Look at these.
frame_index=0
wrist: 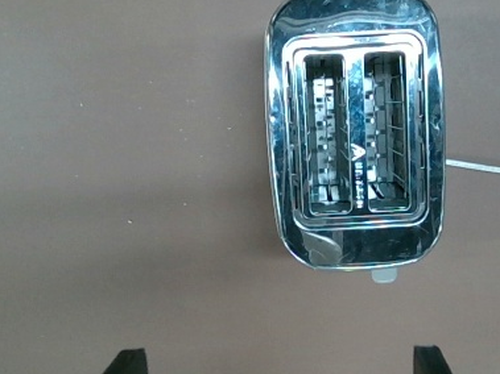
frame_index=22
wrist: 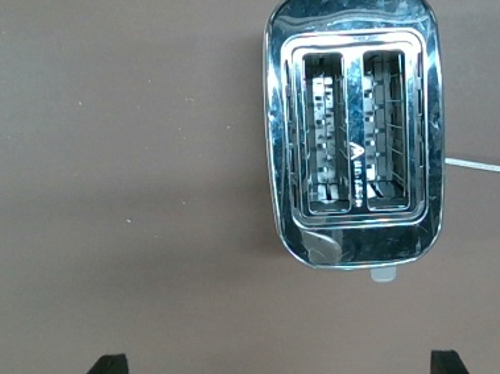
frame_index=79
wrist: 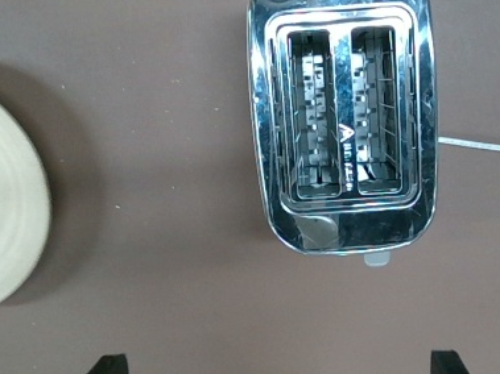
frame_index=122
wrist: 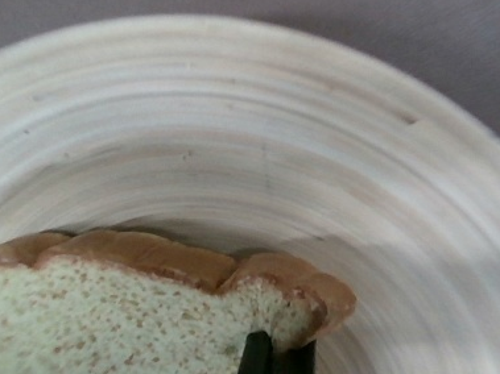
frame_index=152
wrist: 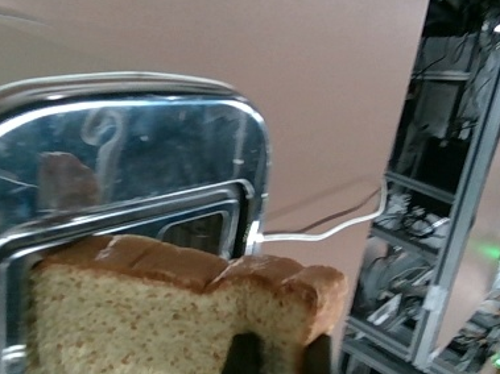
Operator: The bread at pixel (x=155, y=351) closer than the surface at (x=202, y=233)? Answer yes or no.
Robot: Yes
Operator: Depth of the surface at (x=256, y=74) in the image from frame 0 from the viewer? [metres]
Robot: 0.607
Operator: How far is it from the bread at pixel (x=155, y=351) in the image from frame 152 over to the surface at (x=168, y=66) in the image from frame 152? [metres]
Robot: 0.273
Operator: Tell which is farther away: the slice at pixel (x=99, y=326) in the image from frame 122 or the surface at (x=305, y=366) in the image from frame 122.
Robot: slice at pixel (x=99, y=326) in the image from frame 122
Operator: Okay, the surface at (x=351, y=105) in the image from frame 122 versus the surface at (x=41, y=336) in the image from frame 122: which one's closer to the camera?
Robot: surface at (x=351, y=105) in the image from frame 122
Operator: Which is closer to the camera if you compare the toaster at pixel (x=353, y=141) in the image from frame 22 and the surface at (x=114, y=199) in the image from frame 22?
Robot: toaster at pixel (x=353, y=141) in the image from frame 22
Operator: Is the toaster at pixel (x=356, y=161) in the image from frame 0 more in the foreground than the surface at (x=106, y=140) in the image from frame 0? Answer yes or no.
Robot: Yes
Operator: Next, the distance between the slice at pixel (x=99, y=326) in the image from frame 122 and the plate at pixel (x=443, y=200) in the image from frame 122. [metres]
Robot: 0.119
